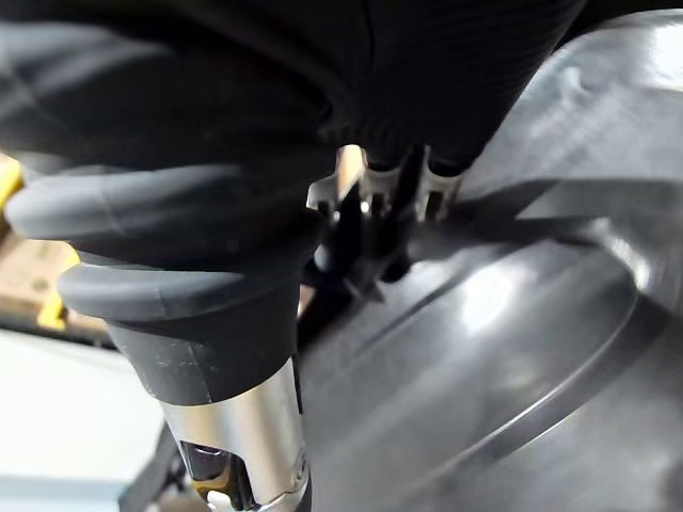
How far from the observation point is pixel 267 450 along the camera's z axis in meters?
0.081

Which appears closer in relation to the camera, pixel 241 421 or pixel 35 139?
pixel 35 139

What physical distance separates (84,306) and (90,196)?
0.020 m

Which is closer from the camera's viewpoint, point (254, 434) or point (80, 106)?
point (80, 106)

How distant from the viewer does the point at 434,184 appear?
0.113 metres

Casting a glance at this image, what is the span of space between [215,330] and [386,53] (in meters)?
0.056

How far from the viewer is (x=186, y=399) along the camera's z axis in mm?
68

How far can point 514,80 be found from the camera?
0.060m

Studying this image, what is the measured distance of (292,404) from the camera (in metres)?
0.084

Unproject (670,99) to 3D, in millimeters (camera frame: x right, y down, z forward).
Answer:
(127, -64, 117)

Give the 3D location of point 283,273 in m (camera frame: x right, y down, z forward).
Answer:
(-0.009, 0.001, 0.061)

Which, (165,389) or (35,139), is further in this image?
(165,389)

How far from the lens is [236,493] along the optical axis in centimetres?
8.3

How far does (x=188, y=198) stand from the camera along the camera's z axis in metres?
0.048

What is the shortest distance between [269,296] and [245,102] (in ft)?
0.111

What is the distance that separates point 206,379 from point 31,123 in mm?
50

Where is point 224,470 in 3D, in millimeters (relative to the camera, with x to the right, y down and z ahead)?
(-27, 50, 79)

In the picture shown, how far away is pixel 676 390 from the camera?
0.298 feet

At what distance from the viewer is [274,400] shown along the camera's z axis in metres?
0.076

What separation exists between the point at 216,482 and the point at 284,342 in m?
0.042
